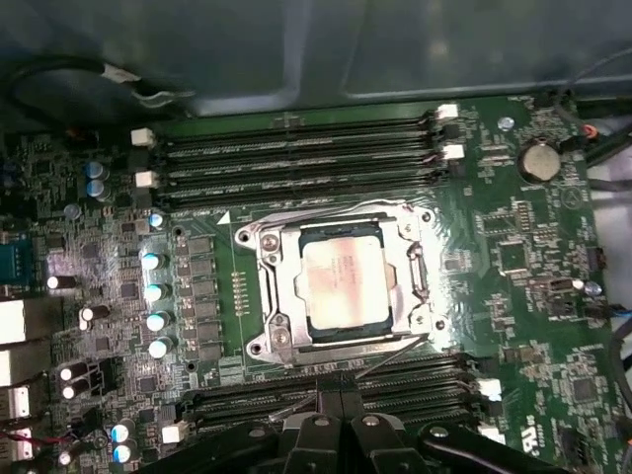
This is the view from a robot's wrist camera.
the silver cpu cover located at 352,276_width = 3 in
